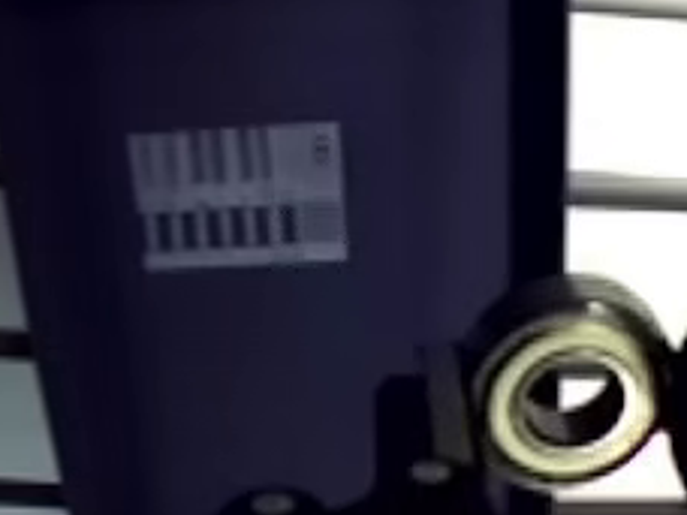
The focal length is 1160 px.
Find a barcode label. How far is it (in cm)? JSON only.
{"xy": [233, 185], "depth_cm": 27.6}
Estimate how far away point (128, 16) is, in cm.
25.7
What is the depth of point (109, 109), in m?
0.27
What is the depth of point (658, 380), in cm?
17.5
